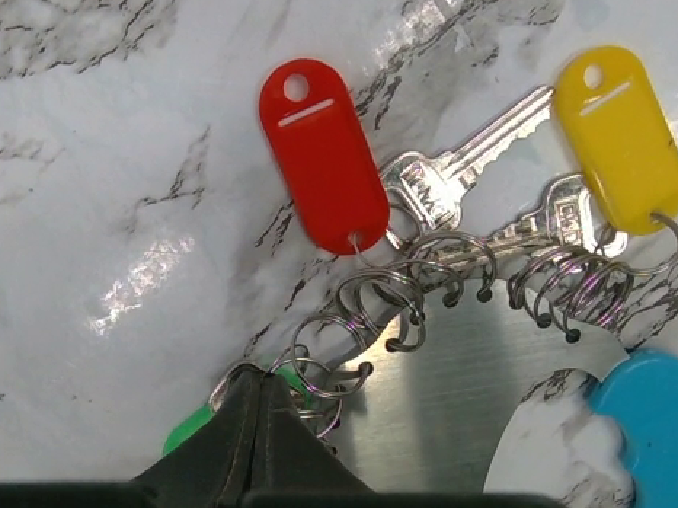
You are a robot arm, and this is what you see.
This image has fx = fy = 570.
Prompt: A person stands across from the camera looking straight at it. To that person, is the red-headed key at (310, 124) on the right or left side of the yellow-orange key at (608, 111)?
Response: right

Prompt: If a scanner moves across this frame left to right, which of the yellow-orange key at (608, 111) or the red-headed key at (310, 124) gets scanned earlier?
Response: the red-headed key

